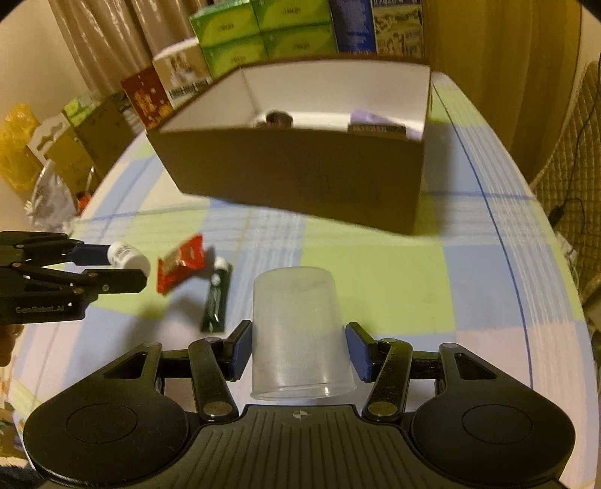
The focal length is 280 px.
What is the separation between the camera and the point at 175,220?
36.9 cm

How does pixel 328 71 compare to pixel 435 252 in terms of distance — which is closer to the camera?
pixel 435 252

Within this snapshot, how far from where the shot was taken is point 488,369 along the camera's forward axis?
0.214ft

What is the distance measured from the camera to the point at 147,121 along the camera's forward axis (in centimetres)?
56.6

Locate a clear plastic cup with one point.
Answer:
(300, 334)

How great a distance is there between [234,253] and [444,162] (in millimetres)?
298

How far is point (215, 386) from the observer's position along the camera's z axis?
0.219 ft

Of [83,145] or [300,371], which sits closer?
[300,371]

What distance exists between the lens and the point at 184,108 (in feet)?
1.146

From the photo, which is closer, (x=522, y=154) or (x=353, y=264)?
(x=353, y=264)

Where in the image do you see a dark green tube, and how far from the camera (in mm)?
[217,296], 267 mm

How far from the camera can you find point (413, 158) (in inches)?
7.70

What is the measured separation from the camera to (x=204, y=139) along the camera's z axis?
27.1cm

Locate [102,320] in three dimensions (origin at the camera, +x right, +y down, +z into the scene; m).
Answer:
(-0.252, 0.077, 0.289)

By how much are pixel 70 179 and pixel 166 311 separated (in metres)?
1.172

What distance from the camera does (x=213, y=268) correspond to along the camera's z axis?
30.4 centimetres

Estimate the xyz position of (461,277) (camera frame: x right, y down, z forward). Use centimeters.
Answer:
(15.4, 1.6, 23.6)

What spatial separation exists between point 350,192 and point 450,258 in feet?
0.390

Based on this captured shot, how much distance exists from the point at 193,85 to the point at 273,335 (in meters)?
0.601

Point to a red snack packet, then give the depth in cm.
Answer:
(180, 263), 28.0 cm
